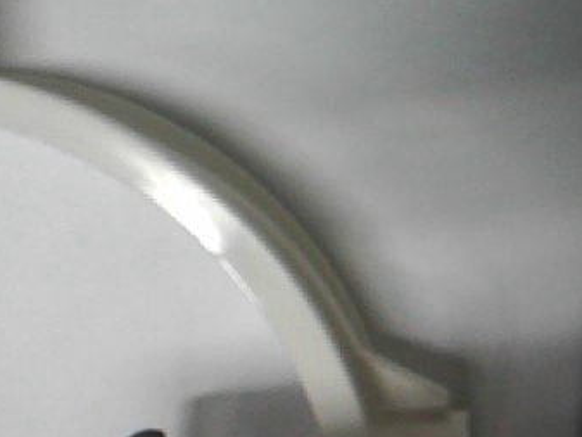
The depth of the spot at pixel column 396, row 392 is 0.114 metres.
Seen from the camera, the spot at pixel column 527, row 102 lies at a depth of 0.116 metres.
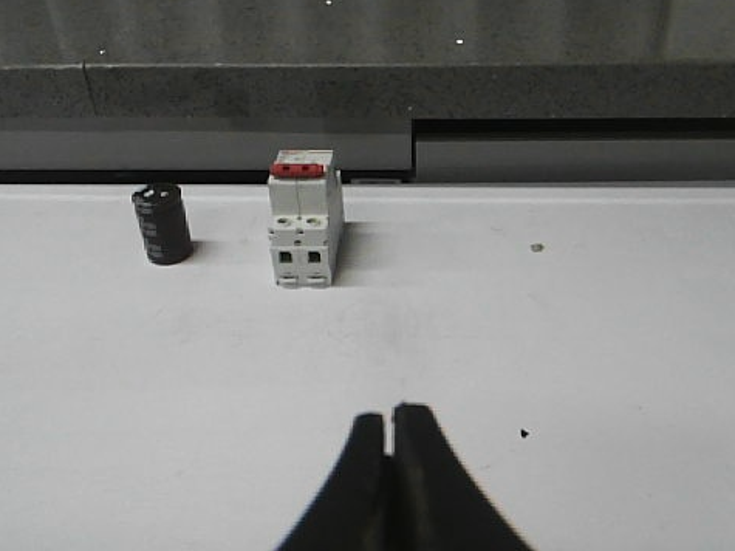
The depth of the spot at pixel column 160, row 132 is 0.580 metres.
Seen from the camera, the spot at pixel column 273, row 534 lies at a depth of 0.321 metres.
